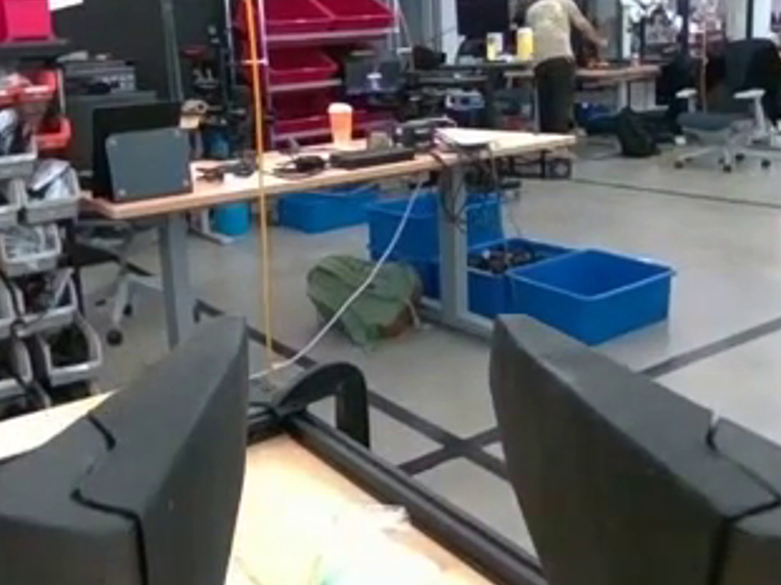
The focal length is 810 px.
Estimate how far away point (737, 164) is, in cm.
560.1
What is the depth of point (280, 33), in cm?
480.7
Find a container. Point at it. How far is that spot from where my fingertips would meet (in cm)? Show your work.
Where the fingertips would meet: at (368, 343), depth ≈ 10.9 cm
Container: at (601, 300), depth ≈ 288.1 cm
Ahead = object depth - fingertip depth = 288.1 - 10.9 = 277.2 cm
Right of the fingertips ≈ 110.1 cm
Down from the fingertips ≈ 31.9 cm
Distance = sqrt(ahead^2 + right^2 + down^2) = sqrt(277.2^2 + 110.1^2 + 31.9^2) = 300.0 cm
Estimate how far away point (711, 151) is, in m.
5.703
